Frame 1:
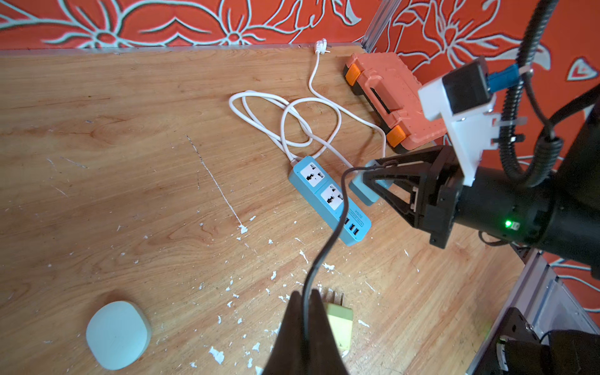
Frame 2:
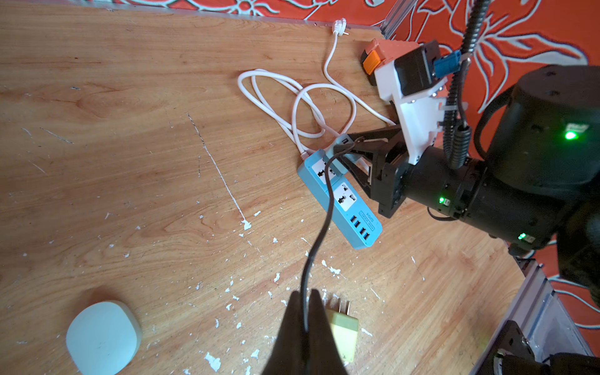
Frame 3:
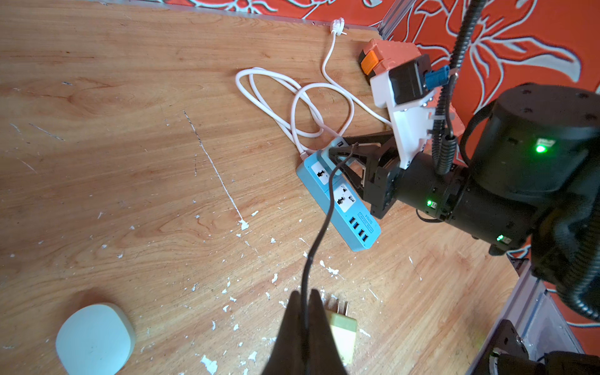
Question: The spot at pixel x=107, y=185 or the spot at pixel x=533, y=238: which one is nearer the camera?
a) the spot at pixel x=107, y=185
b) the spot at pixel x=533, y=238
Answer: b

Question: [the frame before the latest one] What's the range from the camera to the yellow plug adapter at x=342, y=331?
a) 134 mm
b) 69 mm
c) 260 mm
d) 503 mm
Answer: c

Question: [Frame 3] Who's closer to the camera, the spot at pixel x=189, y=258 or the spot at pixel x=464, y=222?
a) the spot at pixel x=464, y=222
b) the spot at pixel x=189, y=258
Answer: a

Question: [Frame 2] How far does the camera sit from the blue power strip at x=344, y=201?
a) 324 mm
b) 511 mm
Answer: a

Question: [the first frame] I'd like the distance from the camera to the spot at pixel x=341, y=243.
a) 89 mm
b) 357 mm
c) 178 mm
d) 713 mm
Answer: b

